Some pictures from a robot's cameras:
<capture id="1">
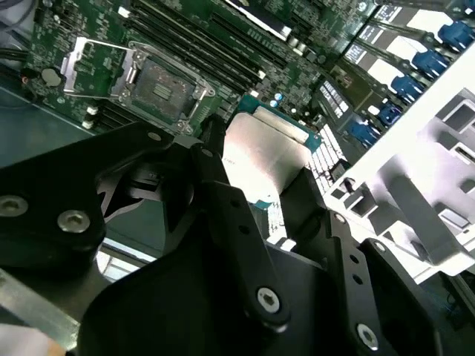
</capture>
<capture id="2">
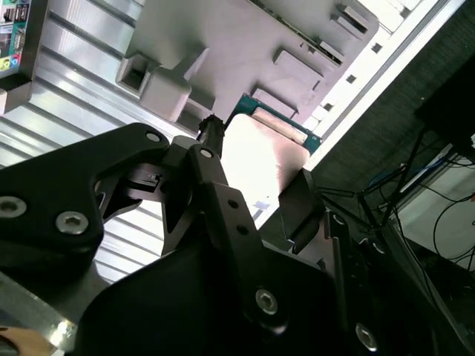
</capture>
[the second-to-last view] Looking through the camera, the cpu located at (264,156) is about 15 centimeters away.
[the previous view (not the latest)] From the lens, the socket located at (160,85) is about 33 centimeters away.
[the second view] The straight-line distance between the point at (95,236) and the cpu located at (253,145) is 9 centimeters.
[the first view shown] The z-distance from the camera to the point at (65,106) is 35 centimeters.
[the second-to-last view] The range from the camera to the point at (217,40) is 30 centimeters.
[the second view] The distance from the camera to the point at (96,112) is 37 centimeters.
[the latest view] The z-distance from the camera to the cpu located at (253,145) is 14 centimeters.
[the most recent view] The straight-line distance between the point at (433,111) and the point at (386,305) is 131 centimeters.
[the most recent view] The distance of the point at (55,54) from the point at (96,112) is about 8 centimeters.
